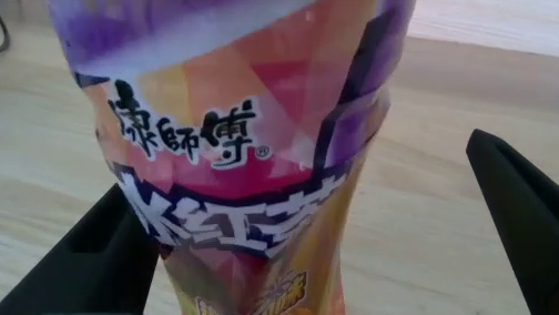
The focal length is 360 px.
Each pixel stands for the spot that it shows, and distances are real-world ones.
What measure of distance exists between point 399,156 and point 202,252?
22.1 cm

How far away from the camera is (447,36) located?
1.372 feet

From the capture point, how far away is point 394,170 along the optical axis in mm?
256

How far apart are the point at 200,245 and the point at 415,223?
0.180 meters

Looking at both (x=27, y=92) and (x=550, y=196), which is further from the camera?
(x=27, y=92)

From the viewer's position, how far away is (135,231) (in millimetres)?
84

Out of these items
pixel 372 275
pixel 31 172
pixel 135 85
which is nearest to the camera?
pixel 135 85

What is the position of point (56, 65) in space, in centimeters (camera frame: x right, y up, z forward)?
(-22.9, 9.4, 38.8)

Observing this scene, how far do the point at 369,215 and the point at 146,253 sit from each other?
162 mm

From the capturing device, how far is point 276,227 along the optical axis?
68 millimetres

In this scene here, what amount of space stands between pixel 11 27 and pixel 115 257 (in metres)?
0.532

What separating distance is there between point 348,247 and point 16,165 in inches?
9.37

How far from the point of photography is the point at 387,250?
20.6cm

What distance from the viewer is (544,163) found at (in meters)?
0.261

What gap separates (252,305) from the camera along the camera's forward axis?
0.084 m

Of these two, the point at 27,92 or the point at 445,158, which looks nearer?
the point at 445,158

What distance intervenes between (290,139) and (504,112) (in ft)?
1.055

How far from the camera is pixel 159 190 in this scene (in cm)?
6.3

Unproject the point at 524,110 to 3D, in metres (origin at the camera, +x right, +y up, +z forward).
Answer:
(0.220, 0.042, 0.312)

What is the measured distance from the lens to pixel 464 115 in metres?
0.307

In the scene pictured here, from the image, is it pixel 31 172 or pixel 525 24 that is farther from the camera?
pixel 525 24

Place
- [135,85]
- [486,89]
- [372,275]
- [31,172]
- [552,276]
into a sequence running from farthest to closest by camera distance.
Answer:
[486,89] > [31,172] > [372,275] > [552,276] > [135,85]

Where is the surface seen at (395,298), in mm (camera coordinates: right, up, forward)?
(60, -73, 183)
